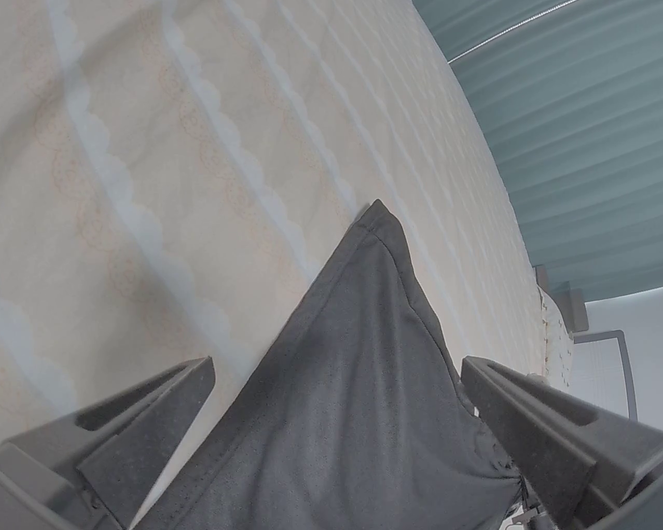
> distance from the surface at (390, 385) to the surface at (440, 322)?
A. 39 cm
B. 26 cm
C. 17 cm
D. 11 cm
D
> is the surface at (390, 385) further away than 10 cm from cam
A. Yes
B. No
A
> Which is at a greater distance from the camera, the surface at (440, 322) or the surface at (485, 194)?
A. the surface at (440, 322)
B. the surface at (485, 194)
B
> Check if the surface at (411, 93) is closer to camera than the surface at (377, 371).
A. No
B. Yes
A
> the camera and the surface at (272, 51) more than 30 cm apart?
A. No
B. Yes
A
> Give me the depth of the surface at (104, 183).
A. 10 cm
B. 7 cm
A
